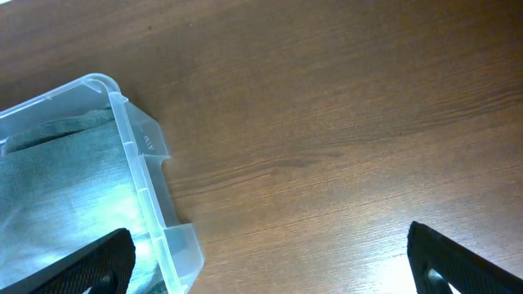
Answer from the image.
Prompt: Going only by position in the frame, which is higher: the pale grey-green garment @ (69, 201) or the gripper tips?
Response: the pale grey-green garment @ (69, 201)

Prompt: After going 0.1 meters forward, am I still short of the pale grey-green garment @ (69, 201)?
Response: yes

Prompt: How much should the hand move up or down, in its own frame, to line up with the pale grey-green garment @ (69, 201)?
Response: down by 0.158 meters

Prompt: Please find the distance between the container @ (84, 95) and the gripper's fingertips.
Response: 0.306 meters

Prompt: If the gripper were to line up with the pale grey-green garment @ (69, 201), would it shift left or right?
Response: left

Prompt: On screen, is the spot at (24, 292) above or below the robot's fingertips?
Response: below

